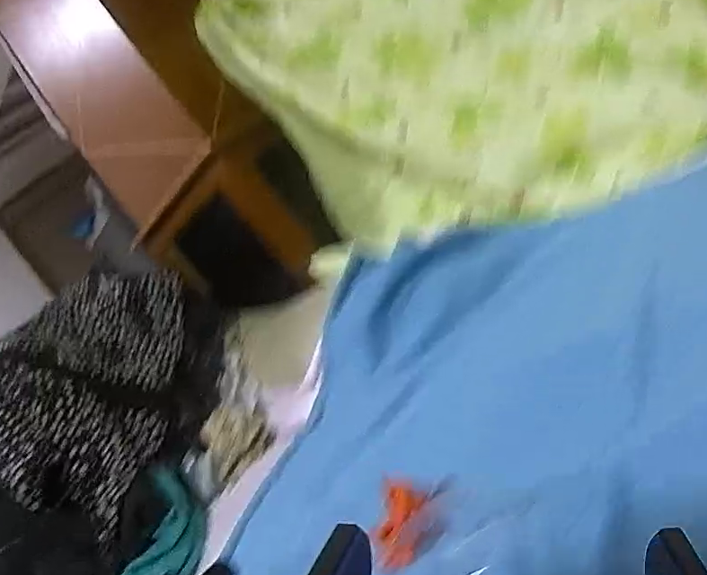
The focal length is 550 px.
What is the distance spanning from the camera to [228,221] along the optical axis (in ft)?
4.047

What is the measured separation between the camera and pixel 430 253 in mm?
762

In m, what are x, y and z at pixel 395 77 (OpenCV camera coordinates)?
(0.061, -0.408, 1.021)

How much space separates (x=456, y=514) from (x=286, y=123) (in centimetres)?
102.2

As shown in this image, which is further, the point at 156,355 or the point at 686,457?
the point at 156,355

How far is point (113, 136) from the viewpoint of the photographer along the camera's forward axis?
4.088 feet

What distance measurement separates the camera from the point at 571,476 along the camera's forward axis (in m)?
0.317

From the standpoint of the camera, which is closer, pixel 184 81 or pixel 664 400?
pixel 664 400

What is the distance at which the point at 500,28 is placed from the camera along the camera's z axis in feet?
2.921

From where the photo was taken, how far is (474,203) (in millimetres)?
923

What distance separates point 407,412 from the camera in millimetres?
565

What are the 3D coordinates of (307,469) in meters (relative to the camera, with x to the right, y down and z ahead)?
(-0.061, 0.216, 0.645)

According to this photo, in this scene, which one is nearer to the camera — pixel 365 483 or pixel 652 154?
pixel 365 483

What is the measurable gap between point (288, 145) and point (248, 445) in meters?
0.711

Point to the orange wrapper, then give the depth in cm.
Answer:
(407, 515), 41.6 cm

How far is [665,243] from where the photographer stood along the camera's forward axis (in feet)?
1.561

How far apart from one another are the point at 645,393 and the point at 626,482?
0.076 meters

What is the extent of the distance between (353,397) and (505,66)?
62.6 centimetres
